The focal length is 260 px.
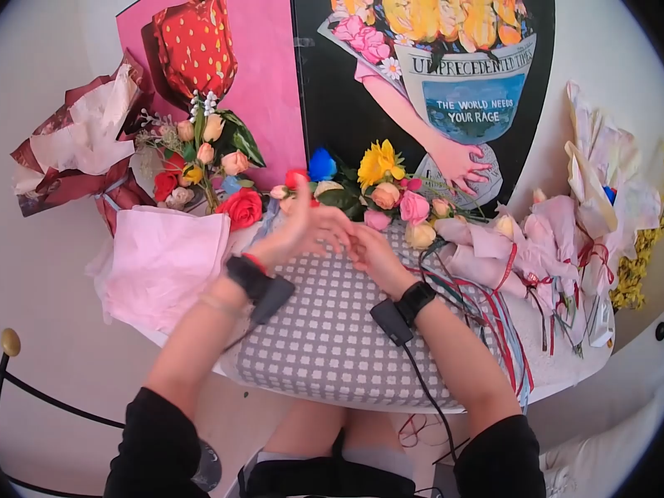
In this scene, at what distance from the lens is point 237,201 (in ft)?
1.579

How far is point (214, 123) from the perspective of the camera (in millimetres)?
394

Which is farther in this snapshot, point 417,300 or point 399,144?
point 399,144

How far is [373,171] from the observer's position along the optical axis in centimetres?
42.8

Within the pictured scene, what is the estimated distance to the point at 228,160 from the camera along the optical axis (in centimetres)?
40.2

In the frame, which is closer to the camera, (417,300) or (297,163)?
(417,300)

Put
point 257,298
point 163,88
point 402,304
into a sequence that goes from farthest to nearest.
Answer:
point 163,88 > point 402,304 > point 257,298

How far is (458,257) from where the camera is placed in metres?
0.384

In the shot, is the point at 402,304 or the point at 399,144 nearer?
the point at 402,304

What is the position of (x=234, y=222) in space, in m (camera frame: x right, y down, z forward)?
(-0.195, -0.054, 0.484)

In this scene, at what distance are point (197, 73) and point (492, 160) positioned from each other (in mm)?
621

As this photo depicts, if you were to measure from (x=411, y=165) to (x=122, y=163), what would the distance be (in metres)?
0.585

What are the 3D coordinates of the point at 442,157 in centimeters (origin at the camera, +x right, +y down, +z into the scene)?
(21.9, -17.6, 44.3)

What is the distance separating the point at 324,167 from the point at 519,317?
46.6cm

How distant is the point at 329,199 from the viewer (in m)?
0.471

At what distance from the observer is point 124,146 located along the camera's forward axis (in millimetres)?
285

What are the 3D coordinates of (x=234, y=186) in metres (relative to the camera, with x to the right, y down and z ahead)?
(-0.213, -0.137, 0.515)

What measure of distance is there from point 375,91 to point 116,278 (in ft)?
2.064

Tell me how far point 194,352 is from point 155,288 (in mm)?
209

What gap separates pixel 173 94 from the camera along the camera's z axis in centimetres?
40.4

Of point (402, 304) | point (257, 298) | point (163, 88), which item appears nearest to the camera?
point (257, 298)

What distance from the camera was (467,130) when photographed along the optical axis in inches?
15.18

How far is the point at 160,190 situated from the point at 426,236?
56.3 cm
